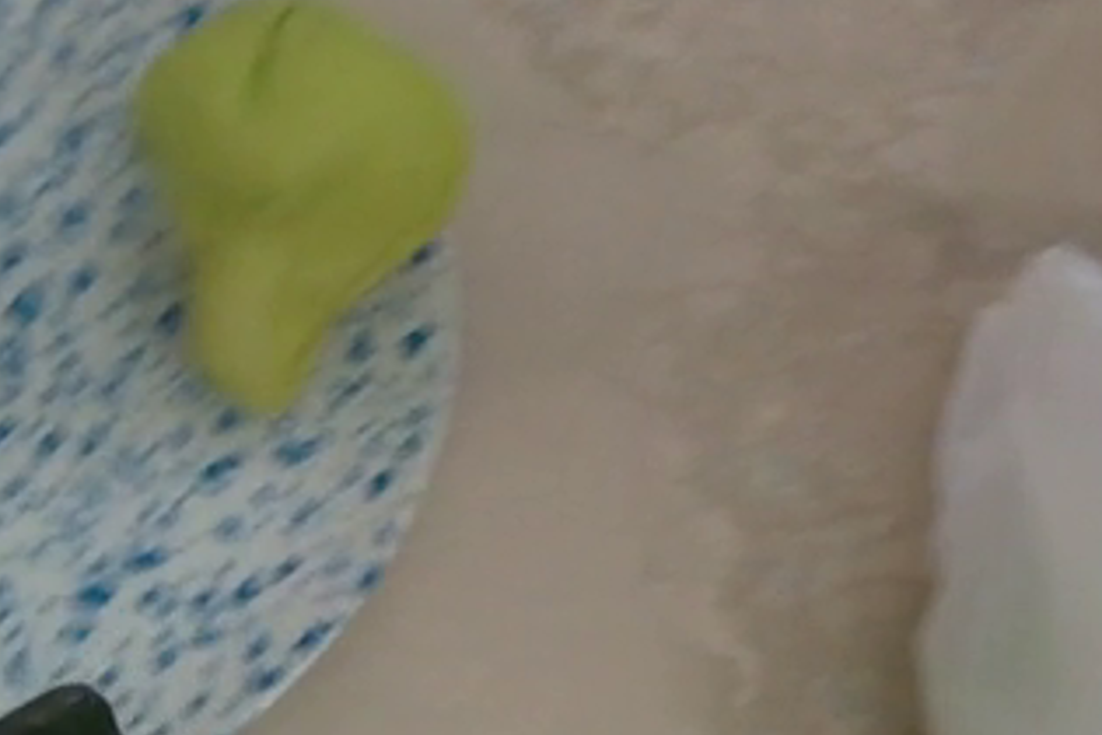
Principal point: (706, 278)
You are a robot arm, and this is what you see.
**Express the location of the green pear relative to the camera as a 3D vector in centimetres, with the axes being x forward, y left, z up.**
[27.7, 8.4, 2.1]

